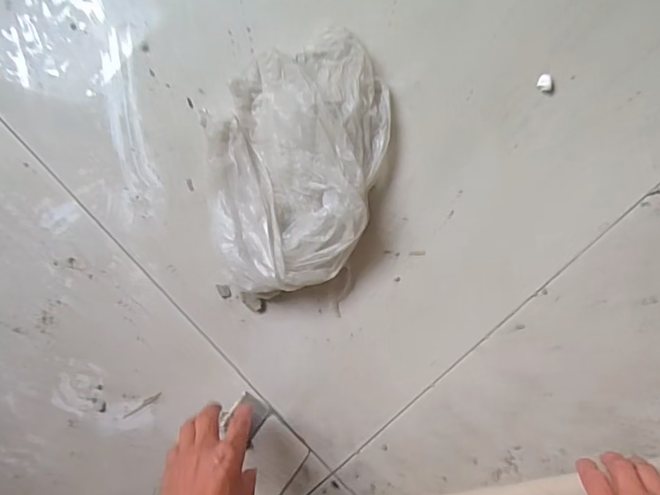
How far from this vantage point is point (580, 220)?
525 mm

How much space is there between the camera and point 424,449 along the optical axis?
1.886 ft

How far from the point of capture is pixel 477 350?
1.826ft

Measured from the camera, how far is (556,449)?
543mm

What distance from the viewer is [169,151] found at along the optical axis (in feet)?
1.939

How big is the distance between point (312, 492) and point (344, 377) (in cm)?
14.6

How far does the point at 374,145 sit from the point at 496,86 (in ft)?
0.504

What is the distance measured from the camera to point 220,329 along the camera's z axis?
0.592m

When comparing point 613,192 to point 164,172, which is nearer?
point 613,192

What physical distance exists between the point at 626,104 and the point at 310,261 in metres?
0.388

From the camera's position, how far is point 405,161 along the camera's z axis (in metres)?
0.552

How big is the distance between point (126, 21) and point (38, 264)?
324mm

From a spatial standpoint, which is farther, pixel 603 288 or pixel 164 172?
pixel 164 172

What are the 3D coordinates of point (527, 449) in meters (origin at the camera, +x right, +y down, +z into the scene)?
(0.228, 0.234, 0.549)

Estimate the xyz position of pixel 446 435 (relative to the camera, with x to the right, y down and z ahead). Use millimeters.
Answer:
(139, 224, 567)

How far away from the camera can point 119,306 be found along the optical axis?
2.004ft

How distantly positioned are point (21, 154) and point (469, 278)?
581mm

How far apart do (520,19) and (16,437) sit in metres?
0.799

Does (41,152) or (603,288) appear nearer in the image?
(603,288)

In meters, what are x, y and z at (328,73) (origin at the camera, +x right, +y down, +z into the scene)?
(-0.001, -0.200, 0.549)

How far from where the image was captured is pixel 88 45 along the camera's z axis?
1.962 feet
